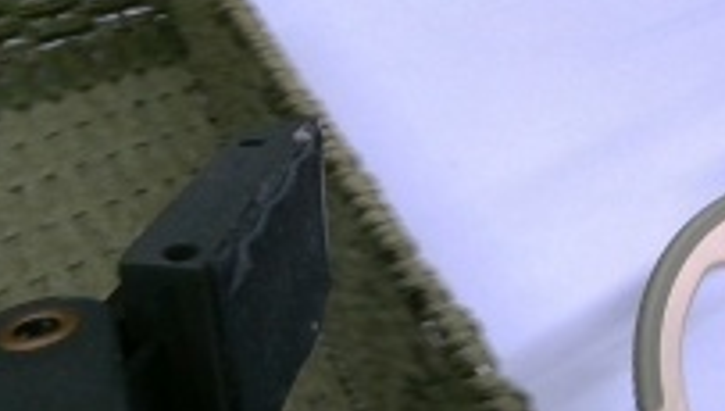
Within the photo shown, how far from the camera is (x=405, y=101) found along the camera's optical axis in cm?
36.2

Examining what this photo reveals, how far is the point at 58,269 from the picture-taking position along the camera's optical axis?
0.309 meters

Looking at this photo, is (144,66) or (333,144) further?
(144,66)

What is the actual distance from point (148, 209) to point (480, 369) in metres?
0.219

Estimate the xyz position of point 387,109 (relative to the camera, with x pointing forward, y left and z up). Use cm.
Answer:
(35.9, -1.3, 4.4)

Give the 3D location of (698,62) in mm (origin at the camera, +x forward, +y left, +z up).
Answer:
(367, -170, 72)

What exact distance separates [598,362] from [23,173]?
24.4 cm

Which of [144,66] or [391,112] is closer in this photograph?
[391,112]

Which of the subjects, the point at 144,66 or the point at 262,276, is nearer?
the point at 262,276

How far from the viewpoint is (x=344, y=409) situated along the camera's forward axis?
0.257 m

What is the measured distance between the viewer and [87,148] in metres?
0.353

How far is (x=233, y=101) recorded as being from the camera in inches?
10.83

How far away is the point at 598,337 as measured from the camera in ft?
0.875

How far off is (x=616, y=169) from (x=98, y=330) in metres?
0.281

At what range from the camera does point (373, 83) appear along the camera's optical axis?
0.372 m

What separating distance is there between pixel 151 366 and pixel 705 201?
0.918 feet

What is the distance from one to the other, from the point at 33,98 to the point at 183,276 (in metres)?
0.334

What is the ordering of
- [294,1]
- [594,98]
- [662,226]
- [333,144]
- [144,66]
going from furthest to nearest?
[294,1] > [144,66] > [594,98] > [662,226] > [333,144]

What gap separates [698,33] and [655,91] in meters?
0.058

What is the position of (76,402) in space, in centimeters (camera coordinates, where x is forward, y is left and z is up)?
(6.6, 2.2, -1.5)

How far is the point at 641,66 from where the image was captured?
1.210 ft

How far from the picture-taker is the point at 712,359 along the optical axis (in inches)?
10.12

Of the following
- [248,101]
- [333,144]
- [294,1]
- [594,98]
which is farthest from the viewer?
[294,1]
